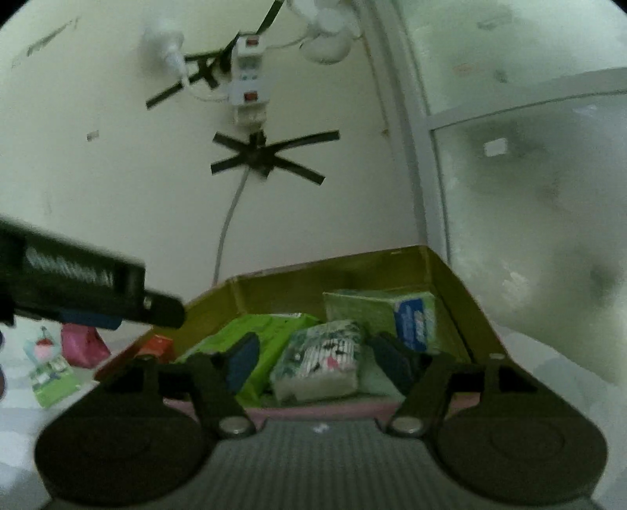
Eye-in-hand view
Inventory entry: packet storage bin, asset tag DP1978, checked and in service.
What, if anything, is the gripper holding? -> Nothing
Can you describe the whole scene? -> A dark gripper faces an olive-yellow bin containing several packets, including a bright green one and a white patterned one. Behind it is a pale wall with a power strip held up by black tape, and a frosted glass panel in a grey frame is on the right. A few more small colourful items lie on a pale surface to the left.
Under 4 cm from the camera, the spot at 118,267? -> no
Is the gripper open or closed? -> Open
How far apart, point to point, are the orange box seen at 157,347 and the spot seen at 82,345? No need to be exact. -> about 25 cm
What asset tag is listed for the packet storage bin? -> DP1978
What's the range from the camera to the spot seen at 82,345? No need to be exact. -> about 33 cm
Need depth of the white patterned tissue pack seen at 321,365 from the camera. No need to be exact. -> about 16 cm
